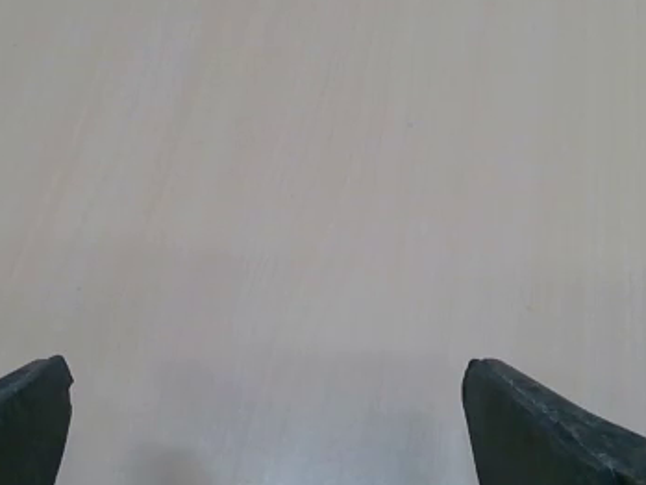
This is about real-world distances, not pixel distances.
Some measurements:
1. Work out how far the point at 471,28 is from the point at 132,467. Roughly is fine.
I'd say 16 cm.
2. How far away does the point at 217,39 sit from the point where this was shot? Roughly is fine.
It's roughly 25 cm from the lens.
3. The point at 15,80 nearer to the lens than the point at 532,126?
nope
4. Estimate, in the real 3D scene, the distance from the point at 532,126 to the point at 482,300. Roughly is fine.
Roughly 6 cm in a straight line.
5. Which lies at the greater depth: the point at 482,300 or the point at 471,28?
The point at 471,28 is farther.
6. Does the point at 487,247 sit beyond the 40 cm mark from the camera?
nope
